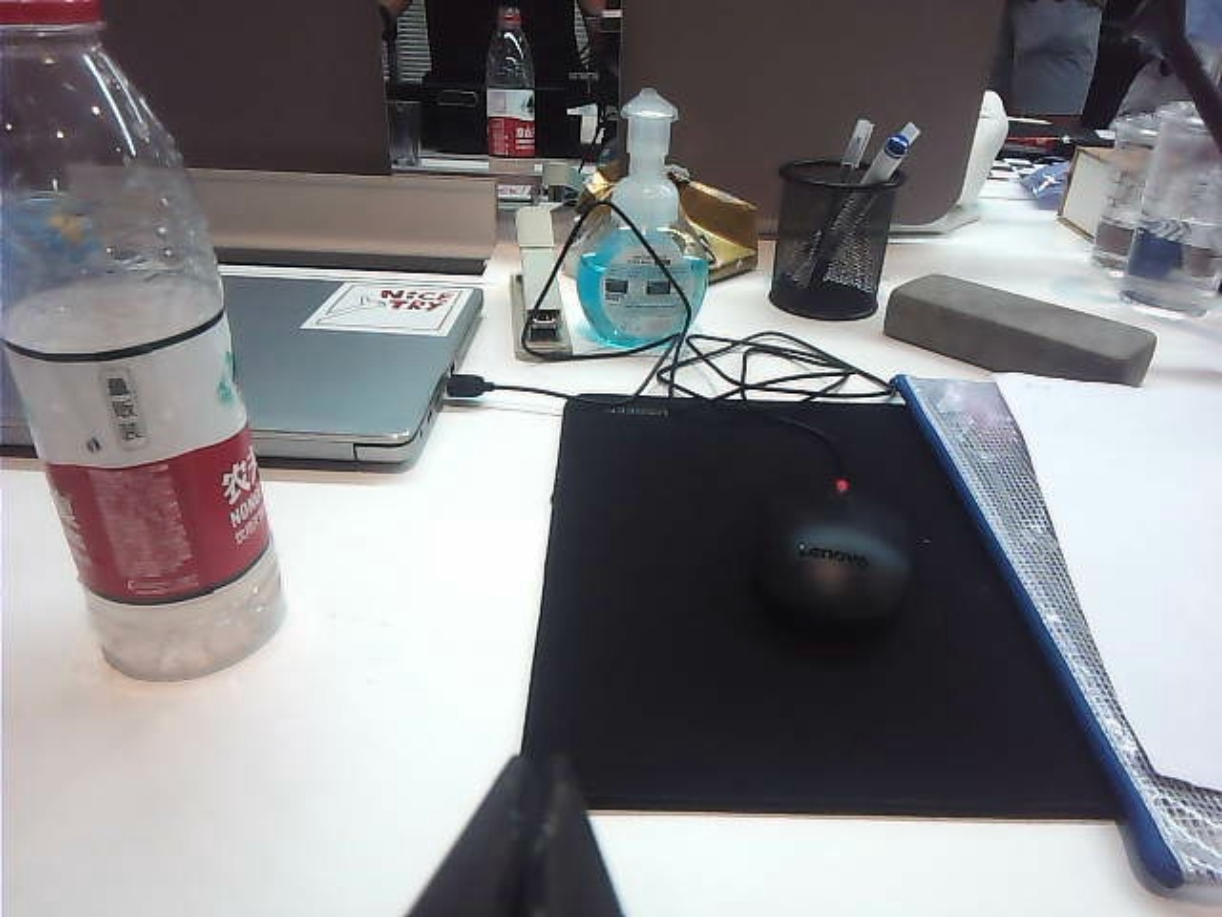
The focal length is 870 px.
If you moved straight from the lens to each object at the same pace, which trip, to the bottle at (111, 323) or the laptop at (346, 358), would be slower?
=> the laptop
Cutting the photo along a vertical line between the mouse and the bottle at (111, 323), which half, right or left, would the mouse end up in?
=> right
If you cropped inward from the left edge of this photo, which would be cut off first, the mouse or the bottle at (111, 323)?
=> the bottle
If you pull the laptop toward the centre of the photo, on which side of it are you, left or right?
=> right
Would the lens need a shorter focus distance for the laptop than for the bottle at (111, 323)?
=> no
